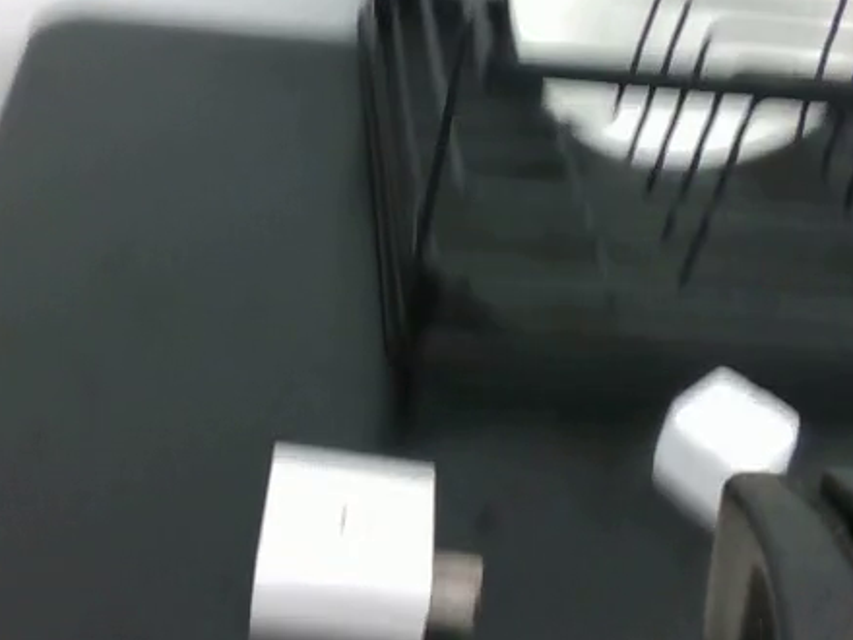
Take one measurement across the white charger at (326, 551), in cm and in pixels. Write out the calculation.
Physical span: about 5.4 cm
Edge pixels: (259, 542), (432, 566)
Apparent span = sqrt((432 - 259)^2 + (566 - 542)^2) = 175 px
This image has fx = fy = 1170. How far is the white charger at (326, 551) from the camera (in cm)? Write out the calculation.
Depth = focal length * physical span / apparent span = 1170 * 5.4 / 175 = 36.1 cm
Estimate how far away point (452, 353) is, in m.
0.470
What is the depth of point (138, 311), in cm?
49.2
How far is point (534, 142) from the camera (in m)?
0.597
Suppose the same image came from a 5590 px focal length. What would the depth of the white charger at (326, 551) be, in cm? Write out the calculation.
Depth = focal length * physical span / apparent span = 5590 * 5.4 / 175 = 172.5 cm
